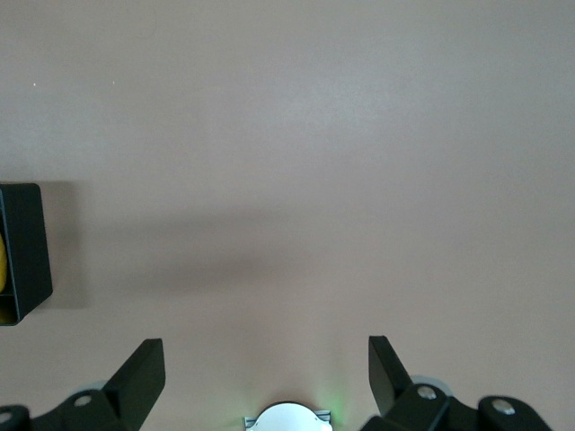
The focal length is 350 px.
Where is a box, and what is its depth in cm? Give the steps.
Position in the image: (22, 251)
Endpoints: (26, 183), (26, 315)
Size in the image = 315 - 183 = 132 px
True size ≈ 22.6 cm
Distance from the camera = focal length · true size / size in the image = 350 · 22.6 / 132 = 59.9 cm
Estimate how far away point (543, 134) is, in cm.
63.5
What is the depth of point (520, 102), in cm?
62.5
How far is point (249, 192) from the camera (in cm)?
65.0
